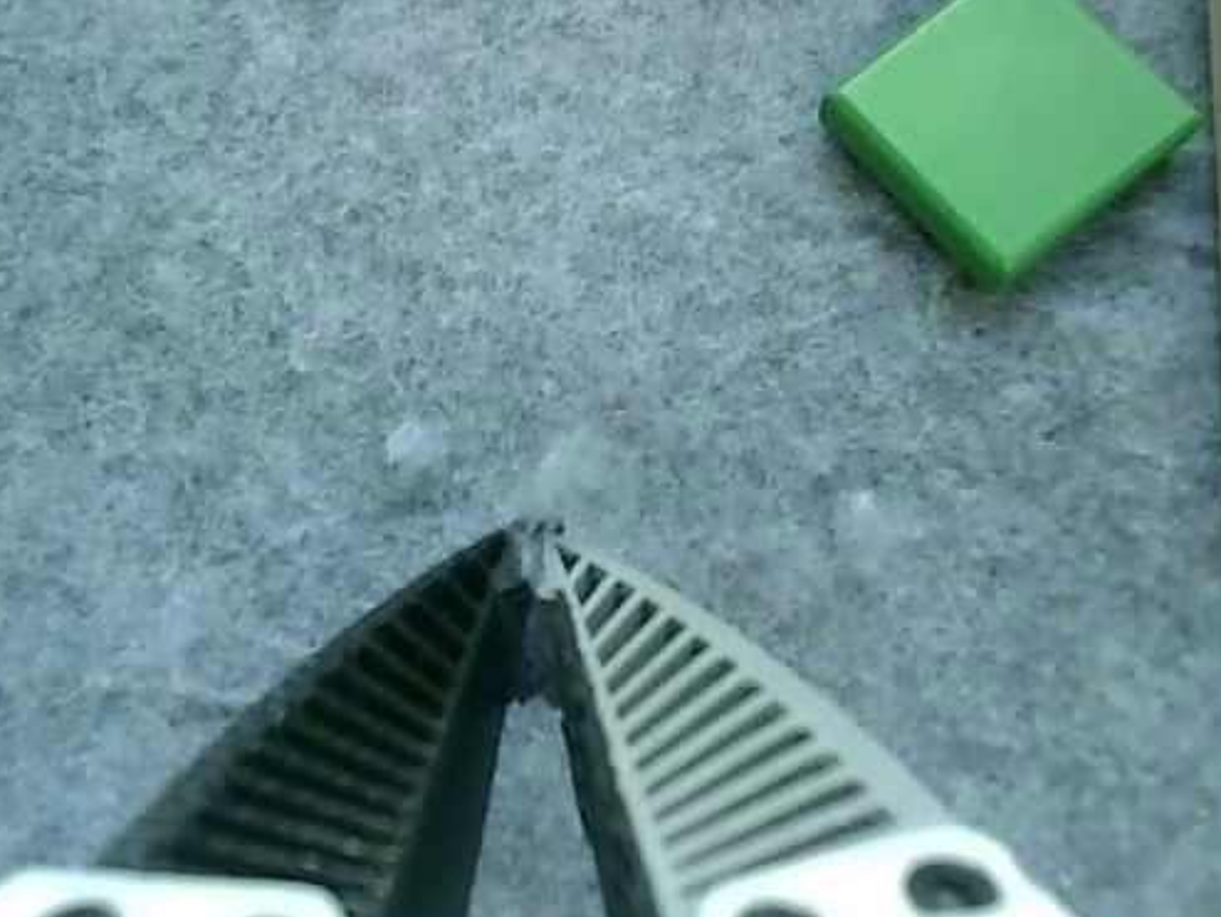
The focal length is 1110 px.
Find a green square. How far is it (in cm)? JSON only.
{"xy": [1009, 117], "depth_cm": 14.7}
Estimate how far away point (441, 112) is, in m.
0.165
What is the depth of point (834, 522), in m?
0.146
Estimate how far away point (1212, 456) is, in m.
0.143
